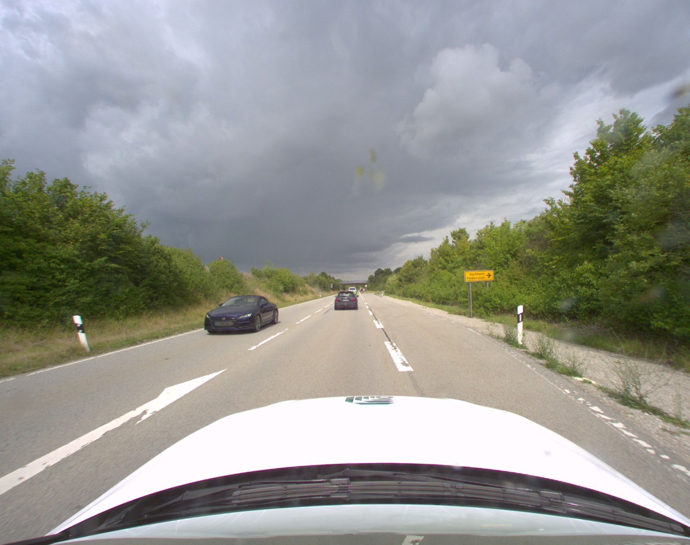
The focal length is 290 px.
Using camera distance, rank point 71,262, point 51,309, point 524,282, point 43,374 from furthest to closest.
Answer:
point 524,282, point 71,262, point 51,309, point 43,374

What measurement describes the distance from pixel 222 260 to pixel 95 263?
2105 cm

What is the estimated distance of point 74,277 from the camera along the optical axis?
12257 millimetres

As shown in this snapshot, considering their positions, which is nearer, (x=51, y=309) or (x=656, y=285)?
(x=656, y=285)

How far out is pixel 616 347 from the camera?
23.2 feet

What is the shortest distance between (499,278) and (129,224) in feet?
69.7

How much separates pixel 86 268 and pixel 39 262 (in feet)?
4.85

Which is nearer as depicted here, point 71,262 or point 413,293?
point 71,262

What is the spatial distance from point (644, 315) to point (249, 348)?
1043 centimetres

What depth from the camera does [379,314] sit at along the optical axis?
17.3 m

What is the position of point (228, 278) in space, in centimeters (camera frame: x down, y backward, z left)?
(63, -3027, 1153)

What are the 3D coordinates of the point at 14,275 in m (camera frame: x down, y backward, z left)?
(0.14, -10.73, 11.09)

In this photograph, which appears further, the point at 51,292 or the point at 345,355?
the point at 51,292

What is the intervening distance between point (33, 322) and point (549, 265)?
2174 cm

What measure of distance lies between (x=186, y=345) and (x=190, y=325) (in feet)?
19.2

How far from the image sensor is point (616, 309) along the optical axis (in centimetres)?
774

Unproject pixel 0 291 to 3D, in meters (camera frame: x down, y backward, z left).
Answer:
(0.60, -9.94, 10.71)

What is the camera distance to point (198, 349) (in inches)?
323

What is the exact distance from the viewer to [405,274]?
2198 inches

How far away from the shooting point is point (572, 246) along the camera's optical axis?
1338 centimetres

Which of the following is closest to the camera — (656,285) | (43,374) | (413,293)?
(43,374)

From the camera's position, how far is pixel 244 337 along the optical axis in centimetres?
993

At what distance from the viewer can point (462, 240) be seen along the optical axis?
32.1 meters
